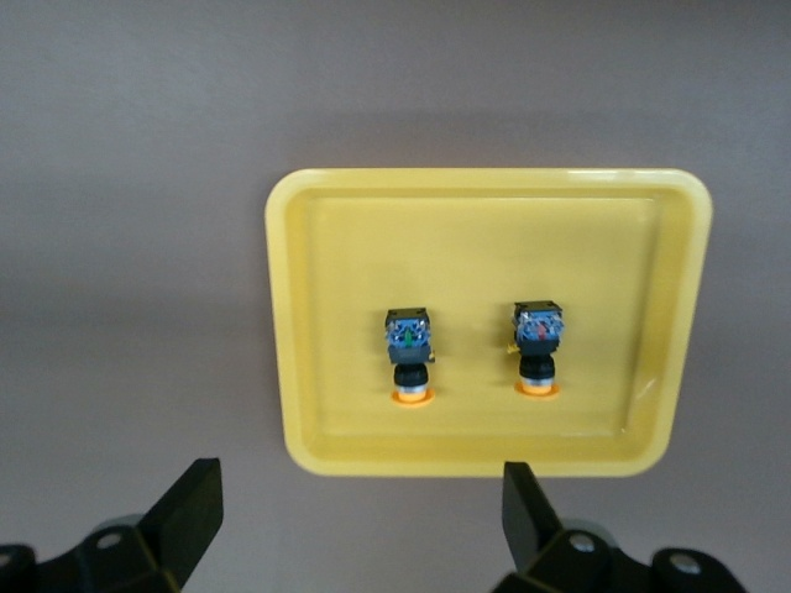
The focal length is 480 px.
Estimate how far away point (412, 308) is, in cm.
40.6
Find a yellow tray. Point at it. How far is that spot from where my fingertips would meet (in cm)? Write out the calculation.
Where the fingertips would meet: at (367, 472), depth ≈ 16.4 cm
Yellow tray: at (360, 199), depth ≈ 38.0 cm
Forward = object depth − fingertip depth = 38.0 − 16.4 = 21.6 cm
Right of the fingertips ≈ -2.0 cm
Down from the fingertips ≈ -13.8 cm
Straight-line distance = √(forward² + right² + down²) = √(21.6² + (-2.0)² + (-13.8)²) = 25.7 cm
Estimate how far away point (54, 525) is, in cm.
47.6
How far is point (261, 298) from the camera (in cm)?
40.4
